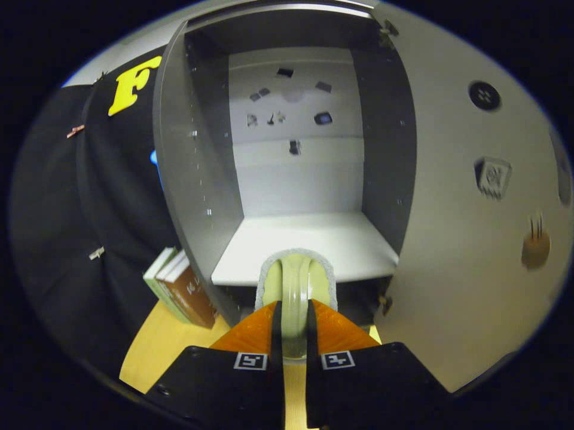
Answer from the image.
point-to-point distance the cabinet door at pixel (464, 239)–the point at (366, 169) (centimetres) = 37.0
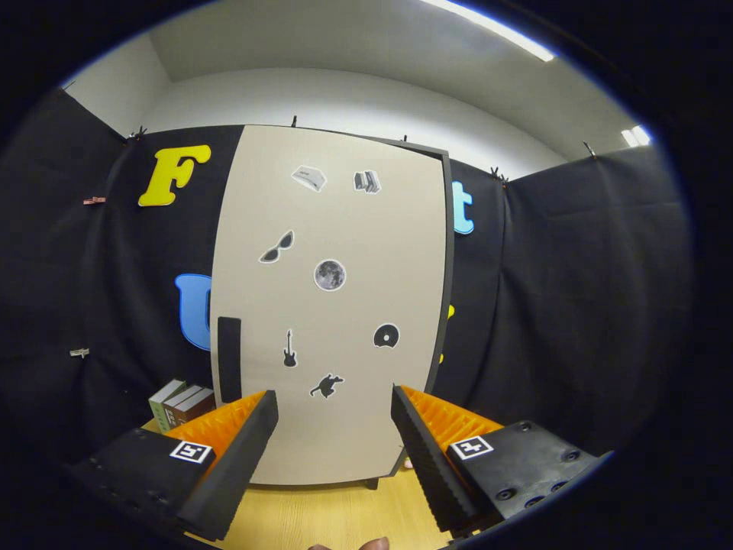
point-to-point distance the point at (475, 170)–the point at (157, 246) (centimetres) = 140.1
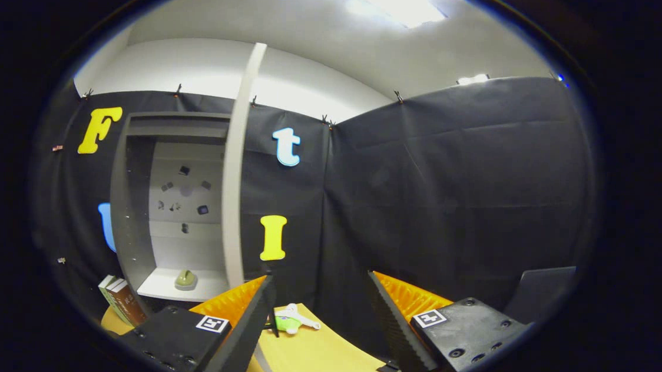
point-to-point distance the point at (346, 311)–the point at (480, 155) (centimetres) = 113.5
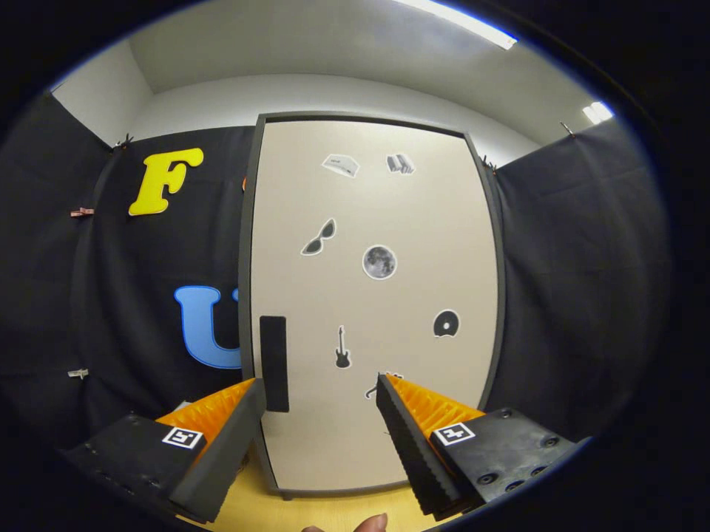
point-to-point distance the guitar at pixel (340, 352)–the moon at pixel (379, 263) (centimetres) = 13.6
